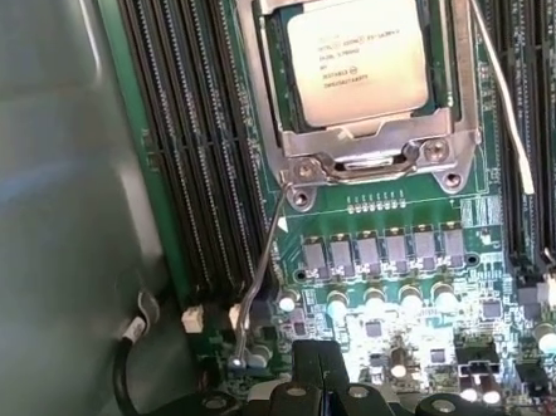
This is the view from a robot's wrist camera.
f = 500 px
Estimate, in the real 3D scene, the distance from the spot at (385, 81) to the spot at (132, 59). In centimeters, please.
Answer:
I'd say 9cm.
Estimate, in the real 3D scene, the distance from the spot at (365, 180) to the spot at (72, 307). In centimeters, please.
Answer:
I'd say 11cm.
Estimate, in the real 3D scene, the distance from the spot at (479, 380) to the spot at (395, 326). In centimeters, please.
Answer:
I'd say 4cm.
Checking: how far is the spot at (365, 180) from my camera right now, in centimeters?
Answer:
Roughly 18cm from the viewpoint.
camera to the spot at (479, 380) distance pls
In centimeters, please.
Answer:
The spot at (479, 380) sits about 19cm away.
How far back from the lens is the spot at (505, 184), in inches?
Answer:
I'd say 7in.
